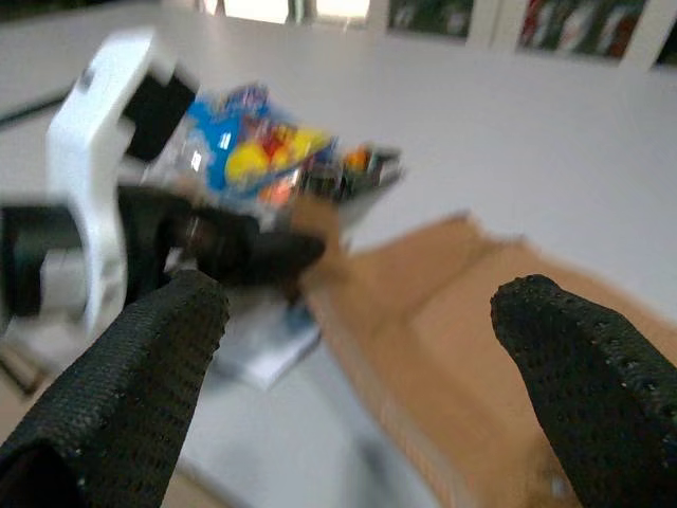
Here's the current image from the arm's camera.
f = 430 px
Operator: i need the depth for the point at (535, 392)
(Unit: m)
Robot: Maybe 0.09 m.
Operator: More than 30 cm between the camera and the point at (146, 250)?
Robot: Nope.
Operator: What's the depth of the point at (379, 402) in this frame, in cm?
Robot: That's 18 cm.
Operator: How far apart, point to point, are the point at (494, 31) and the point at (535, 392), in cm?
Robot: approx 111 cm
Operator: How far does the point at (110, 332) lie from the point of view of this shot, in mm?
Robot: Roughly 70 mm.
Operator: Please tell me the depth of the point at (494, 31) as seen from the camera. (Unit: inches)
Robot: Maybe 39 in.
